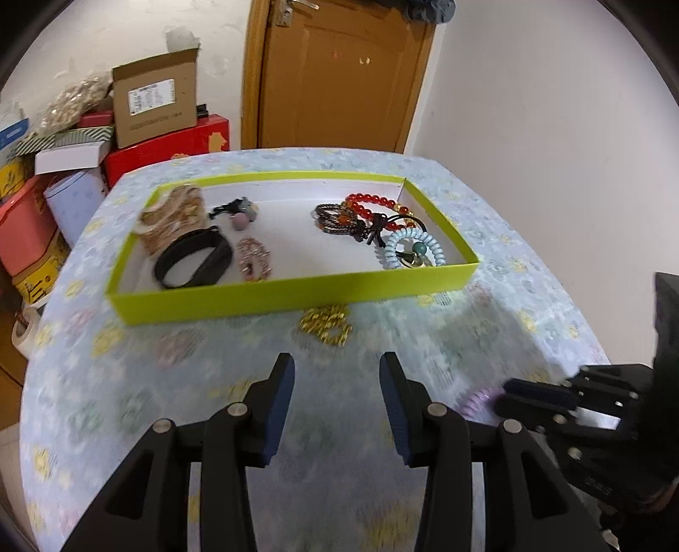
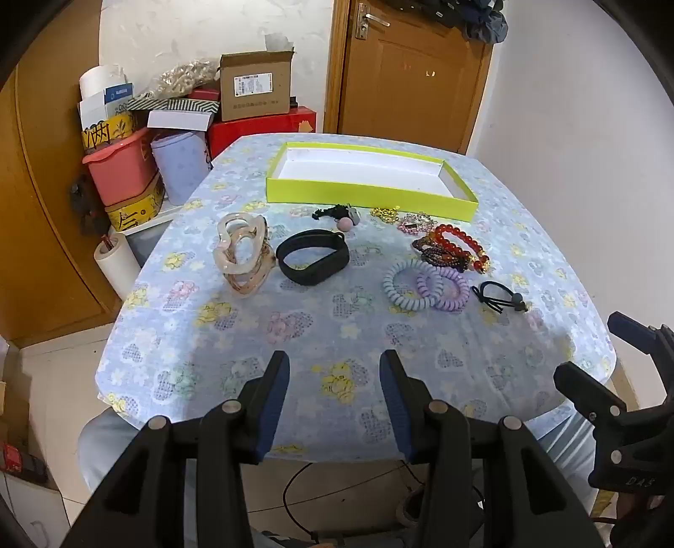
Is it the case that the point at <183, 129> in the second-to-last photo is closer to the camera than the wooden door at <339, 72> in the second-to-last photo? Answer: yes
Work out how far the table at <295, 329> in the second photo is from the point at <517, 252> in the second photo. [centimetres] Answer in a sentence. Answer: The 3D distance between the table at <295, 329> in the second photo and the point at <517, 252> in the second photo comes to 30.6 cm.
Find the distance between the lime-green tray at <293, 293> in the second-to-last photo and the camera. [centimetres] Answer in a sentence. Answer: Measured from the camera, the lime-green tray at <293, 293> in the second-to-last photo is 15.6 cm away.
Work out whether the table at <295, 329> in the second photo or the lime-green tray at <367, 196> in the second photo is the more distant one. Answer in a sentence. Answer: When the table at <295, 329> in the second photo and the lime-green tray at <367, 196> in the second photo are compared by camera distance, the farther is the lime-green tray.
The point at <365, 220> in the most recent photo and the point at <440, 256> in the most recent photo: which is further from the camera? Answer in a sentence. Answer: Between the point at <365, 220> in the most recent photo and the point at <440, 256> in the most recent photo, the more distant from the lens is the point at <365, 220> in the most recent photo.
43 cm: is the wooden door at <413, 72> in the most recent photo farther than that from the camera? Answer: yes
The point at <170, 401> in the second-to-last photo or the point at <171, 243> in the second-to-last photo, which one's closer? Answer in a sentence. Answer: Of the point at <171, 243> in the second-to-last photo and the point at <170, 401> in the second-to-last photo, the shallower in depth is the point at <170, 401> in the second-to-last photo.
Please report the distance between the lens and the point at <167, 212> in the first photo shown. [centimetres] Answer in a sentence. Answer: The point at <167, 212> in the first photo shown sits 17.8 cm from the camera.
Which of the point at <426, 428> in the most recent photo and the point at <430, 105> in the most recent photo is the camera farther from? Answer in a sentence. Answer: Between the point at <430, 105> in the most recent photo and the point at <426, 428> in the most recent photo, the one that lies farther from the camera is the point at <430, 105> in the most recent photo.
